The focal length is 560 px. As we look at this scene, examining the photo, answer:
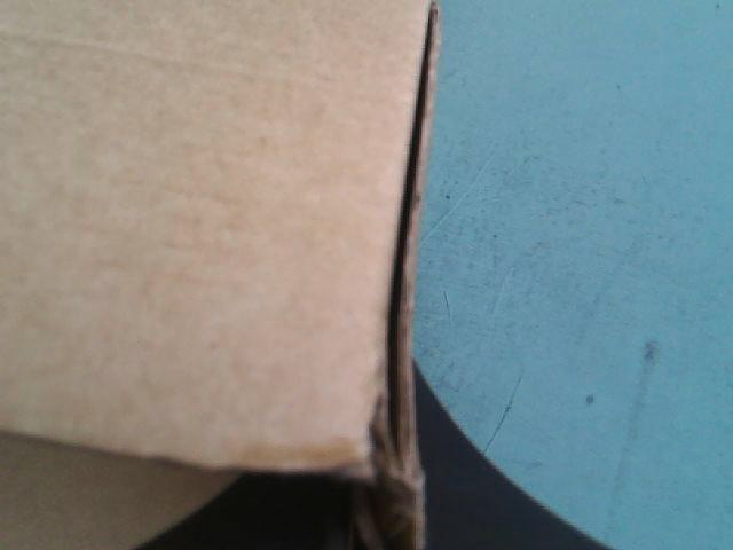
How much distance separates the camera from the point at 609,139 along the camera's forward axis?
303 mm

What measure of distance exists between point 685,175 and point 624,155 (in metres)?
0.032

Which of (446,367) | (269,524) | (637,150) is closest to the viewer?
(269,524)

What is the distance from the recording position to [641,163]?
0.980 ft

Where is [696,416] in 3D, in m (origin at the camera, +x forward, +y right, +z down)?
(0.256, 0.149, 0.075)

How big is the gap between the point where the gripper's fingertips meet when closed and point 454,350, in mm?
147

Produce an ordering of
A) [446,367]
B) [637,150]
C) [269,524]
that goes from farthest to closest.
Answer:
[637,150] → [446,367] → [269,524]

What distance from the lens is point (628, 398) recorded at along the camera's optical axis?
0.258 meters

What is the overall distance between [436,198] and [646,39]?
15.9cm

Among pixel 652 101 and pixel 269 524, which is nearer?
pixel 269 524

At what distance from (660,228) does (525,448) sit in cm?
13.0

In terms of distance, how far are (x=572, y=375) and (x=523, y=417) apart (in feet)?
0.100

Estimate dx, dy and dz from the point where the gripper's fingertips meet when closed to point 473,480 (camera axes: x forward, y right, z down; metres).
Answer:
(-0.046, 0.013, -0.001)

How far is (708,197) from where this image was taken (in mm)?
293

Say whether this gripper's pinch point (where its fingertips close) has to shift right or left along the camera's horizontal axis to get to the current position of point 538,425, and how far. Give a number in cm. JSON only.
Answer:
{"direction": "right", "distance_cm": 7.6}

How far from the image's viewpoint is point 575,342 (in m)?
0.266

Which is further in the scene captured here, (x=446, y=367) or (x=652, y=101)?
(x=652, y=101)

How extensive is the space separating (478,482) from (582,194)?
24.4cm

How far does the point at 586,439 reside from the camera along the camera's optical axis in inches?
9.90

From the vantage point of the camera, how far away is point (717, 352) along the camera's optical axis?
0.872ft

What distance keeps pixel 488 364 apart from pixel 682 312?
9.7 centimetres

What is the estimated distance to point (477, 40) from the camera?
32.4cm

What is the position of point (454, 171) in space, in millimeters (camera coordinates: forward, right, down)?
(295, 46, -40)

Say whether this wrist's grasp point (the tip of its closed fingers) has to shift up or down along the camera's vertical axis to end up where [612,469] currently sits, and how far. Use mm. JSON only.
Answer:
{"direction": "down", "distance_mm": 64}

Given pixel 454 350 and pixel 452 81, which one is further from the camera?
pixel 452 81

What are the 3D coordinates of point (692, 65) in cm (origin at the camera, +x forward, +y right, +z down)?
(32.0, 18.4, -10.3)

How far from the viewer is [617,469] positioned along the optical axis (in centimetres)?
24.8
